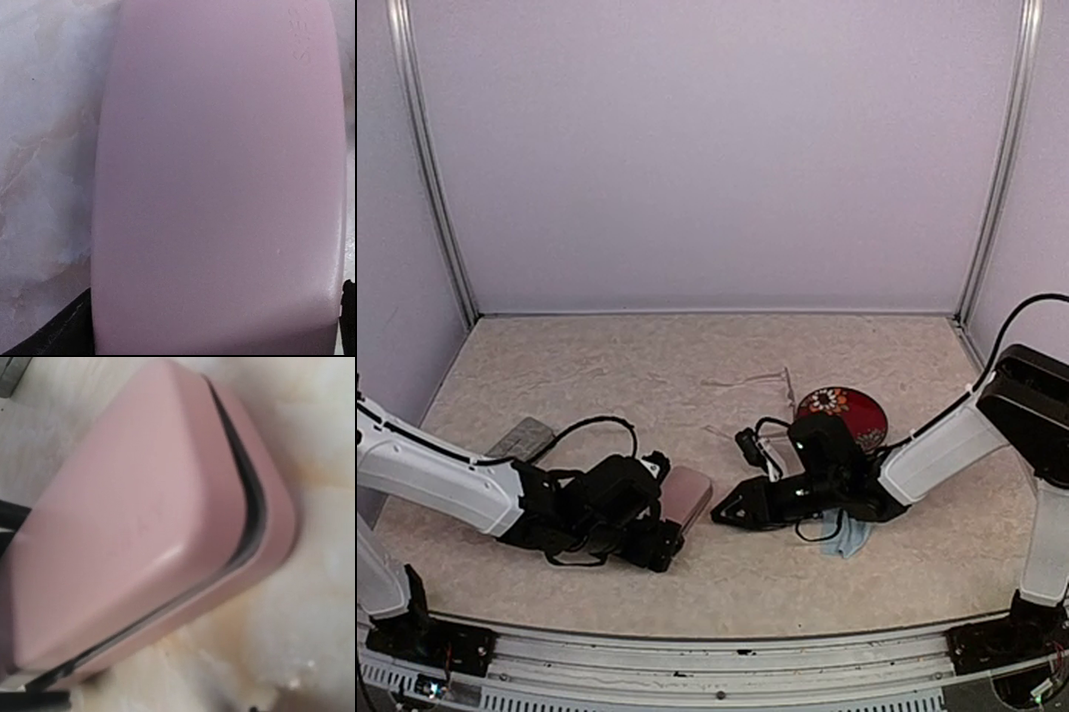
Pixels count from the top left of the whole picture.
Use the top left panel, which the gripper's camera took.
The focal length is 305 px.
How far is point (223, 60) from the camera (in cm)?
8.1
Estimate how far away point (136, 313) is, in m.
0.069
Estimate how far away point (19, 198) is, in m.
0.099
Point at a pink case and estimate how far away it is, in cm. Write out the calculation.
Location: (219, 162)
Opposite edges: (95, 163), (346, 163)
Span in pixels = 346 − 95 = 251 px
Actual span ≈ 6.7 cm
Distance = focal length × actual span ÷ span in pixels = 305 × 6.7 ÷ 251 = 8.1 cm
